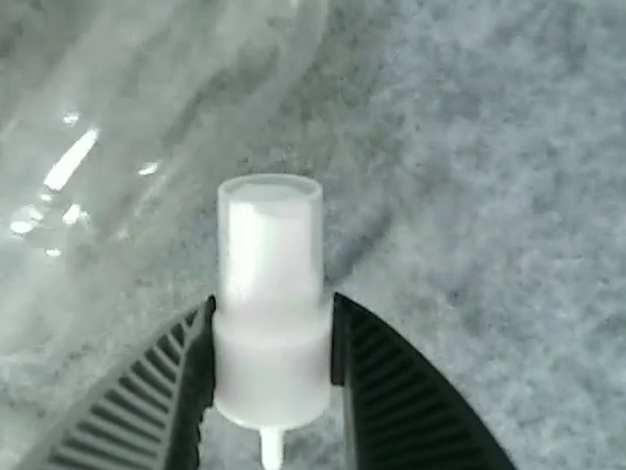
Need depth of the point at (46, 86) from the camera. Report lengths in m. 0.147 m
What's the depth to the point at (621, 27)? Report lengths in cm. 14.5 cm
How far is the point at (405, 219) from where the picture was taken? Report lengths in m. 0.158 m
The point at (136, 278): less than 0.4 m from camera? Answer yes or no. yes
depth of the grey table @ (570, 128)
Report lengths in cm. 15.1 cm
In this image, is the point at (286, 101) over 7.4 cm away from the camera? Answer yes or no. yes
